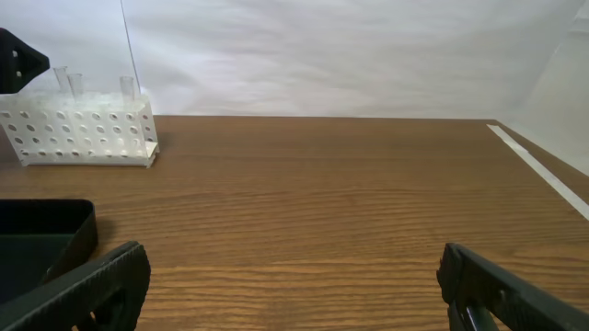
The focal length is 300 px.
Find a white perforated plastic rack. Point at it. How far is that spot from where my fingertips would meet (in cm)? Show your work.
Where the fingertips would meet: at (294, 261), depth ≈ 9.9 cm
White perforated plastic rack: at (93, 128), depth ≈ 41.2 cm
Forward = object depth - fingertip depth = 41.2 - 9.9 = 31.3 cm
Right of the fingertips ≈ -27.5 cm
Down from the fingertips ≈ -8.6 cm
Distance = √(forward² + right² + down²) = √(31.3² + (-27.5)² + (-8.6)²) = 42.5 cm
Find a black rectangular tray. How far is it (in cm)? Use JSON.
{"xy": [48, 226], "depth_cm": 32.3}
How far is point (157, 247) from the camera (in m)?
0.318
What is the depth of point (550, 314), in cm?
6.1
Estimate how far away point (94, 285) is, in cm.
7.5
